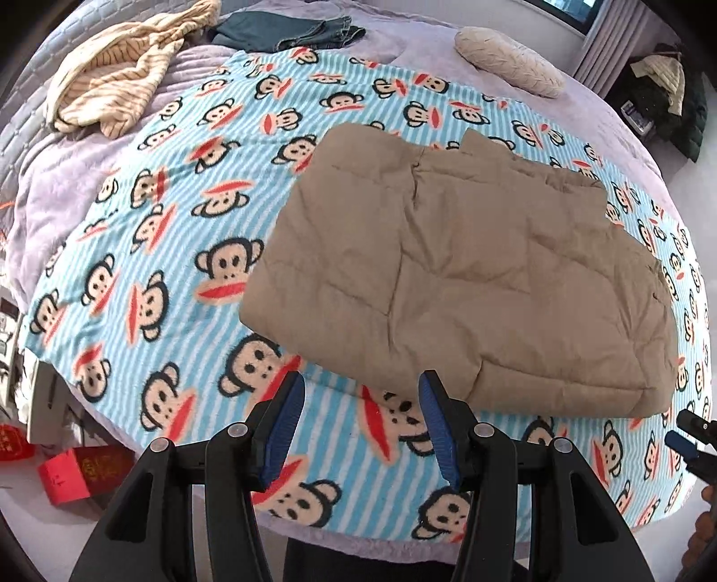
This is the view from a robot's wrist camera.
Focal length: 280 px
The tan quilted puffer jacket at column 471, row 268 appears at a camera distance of 8.4 inches.
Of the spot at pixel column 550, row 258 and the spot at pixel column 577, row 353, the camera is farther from the spot at pixel column 550, row 258.
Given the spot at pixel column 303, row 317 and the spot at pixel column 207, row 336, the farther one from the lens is the spot at pixel column 207, row 336.
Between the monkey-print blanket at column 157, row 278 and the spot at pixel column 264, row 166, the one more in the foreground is the monkey-print blanket at column 157, row 278.
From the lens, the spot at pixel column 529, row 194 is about 9.0 inches away.
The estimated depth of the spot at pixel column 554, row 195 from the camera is 9.1 inches.
